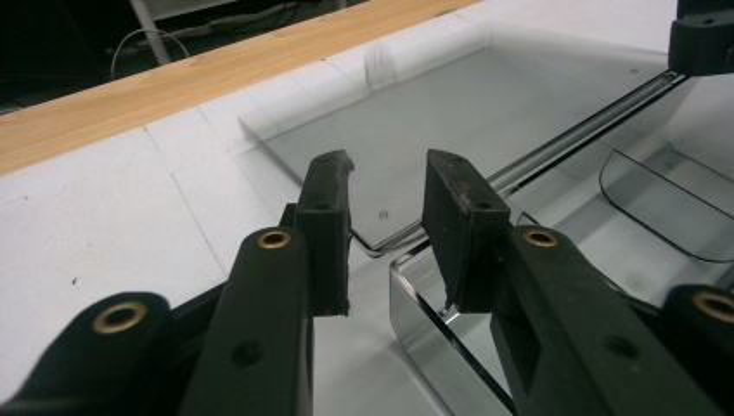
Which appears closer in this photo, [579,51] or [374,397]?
[374,397]

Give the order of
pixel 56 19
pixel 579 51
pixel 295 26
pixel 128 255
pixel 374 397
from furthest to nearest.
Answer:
1. pixel 56 19
2. pixel 295 26
3. pixel 579 51
4. pixel 128 255
5. pixel 374 397

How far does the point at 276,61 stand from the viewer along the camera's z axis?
294mm

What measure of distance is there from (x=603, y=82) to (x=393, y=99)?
5.30 inches

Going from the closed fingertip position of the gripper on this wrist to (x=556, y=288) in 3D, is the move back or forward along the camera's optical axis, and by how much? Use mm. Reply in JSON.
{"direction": "back", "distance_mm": 48}

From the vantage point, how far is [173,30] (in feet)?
5.282

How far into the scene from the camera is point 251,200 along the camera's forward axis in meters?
0.177

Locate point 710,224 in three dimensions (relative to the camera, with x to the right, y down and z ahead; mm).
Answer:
(150, 7, 163)

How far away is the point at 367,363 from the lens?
129mm

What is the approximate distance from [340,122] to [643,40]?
23.3 cm

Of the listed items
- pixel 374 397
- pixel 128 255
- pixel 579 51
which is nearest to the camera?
pixel 374 397

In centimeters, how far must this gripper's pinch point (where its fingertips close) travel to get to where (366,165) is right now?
8.5

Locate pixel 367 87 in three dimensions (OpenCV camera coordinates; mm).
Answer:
(0, -76, 235)

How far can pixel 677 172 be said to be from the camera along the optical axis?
183 mm

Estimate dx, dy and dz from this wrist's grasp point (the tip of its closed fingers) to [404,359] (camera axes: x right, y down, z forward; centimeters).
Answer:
(0.8, 5.7, 2.2)

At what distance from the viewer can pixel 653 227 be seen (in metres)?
0.162

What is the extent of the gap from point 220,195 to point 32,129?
16.6cm

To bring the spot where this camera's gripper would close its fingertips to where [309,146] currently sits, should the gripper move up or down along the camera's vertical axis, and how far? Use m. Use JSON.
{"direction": "up", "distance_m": 0.029}

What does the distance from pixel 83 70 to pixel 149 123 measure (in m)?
1.398

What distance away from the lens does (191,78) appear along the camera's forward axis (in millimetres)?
279

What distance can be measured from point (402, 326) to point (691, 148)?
18.7cm

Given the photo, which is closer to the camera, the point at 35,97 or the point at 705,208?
the point at 705,208

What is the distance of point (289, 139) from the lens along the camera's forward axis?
0.205 metres

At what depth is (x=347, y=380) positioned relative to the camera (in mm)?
125

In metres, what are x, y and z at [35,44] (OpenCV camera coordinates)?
(-1.041, -0.515, 1.171)

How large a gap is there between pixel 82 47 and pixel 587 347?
1577mm
